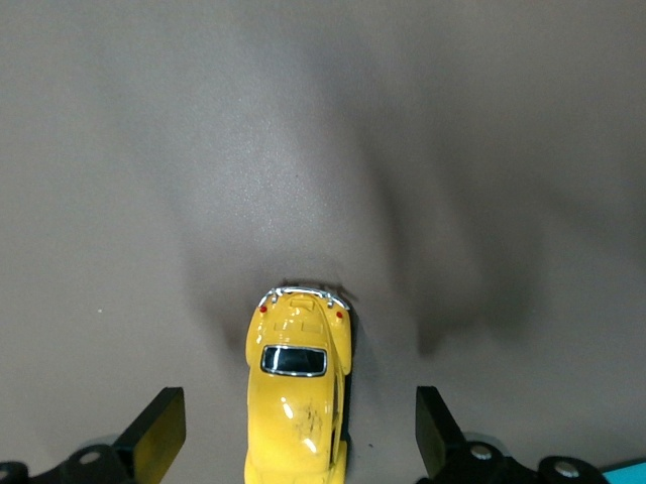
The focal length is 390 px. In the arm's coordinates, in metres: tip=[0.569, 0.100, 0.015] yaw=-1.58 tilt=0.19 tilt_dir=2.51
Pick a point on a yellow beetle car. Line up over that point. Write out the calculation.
Yellow beetle car: pixel (299, 348)
Going straight down, the gripper lands at: (301, 394)
Gap right in the image ≈ 0.001 m
Gap up in the image ≈ 0.025 m
Image right, in the arm's axes = (cos(yaw), sin(yaw)) = (cos(-1.58), sin(-1.58)) = (-0.009, -1.000)
Image up, in the arm's axes = (-sin(yaw), cos(yaw)) = (1.000, -0.009)
Move = gap right * image right + gap up * image up = 0.001 * (-0.009, -1.000) + 0.025 * (1.000, -0.009) = (0.025, -0.001) m
Goal = tip + move = (0.569, 0.100) + (0.025, -0.001) = (0.594, 0.099) m
Length of the move = sqrt(0.025^2 + (-0.001)^2) = 0.025 m
Lined up already (within 0.02 m)? 0.025 >= 0.02, so no
